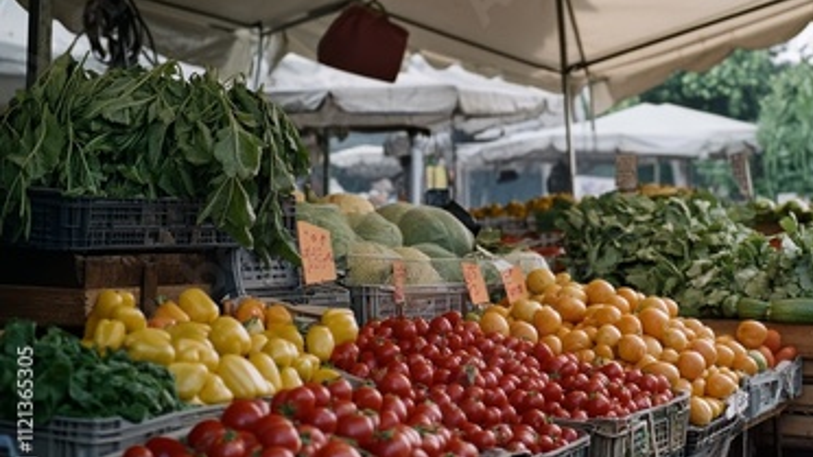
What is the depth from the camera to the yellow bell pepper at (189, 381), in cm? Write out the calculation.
Edges: (170, 373), (209, 373)
True size across the line of sight ≈ 10.6 cm
Size in the image = 209 - 170 = 39 px
Focal length ≈ 1110 px
Depth = focal length * true size / size in the image = 1110 * 10.6 / 39 = 301.7 cm
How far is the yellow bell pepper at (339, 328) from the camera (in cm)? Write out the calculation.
Edges: (320, 323), (357, 323)
True size across the line of sight ≈ 13.1 cm
Size in the image = 357 - 320 = 37 px
Depth = focal length * true size / size in the image = 1110 * 13.1 / 37 = 393.0 cm
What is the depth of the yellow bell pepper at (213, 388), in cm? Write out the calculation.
Edges: (197, 395), (234, 395)
True size across the line of sight ≈ 10.0 cm
Size in the image = 234 - 197 = 37 px
Depth = focal length * true size / size in the image = 1110 * 10.0 / 37 = 300.0 cm
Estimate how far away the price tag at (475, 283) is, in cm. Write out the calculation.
Edges: (468, 261), (481, 306)
True size across the line of sight ≈ 21.0 cm
Size in the image = sqrt((481 - 468)^2 + (306 - 261)^2) = 47 px
Depth = focal length * true size / size in the image = 1110 * 21.0 / 47 = 496.0 cm
